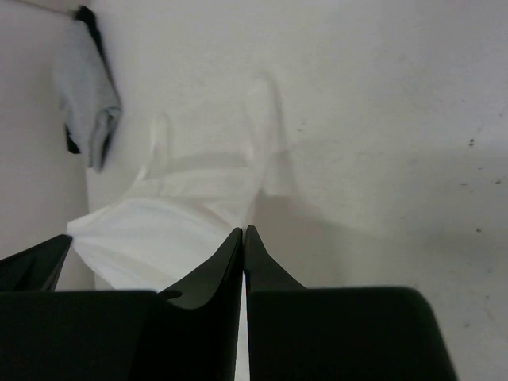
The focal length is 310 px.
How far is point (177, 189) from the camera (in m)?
0.32
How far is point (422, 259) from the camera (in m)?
0.16
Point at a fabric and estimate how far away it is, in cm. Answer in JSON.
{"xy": [89, 101], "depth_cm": 46.2}
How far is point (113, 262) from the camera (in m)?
0.31
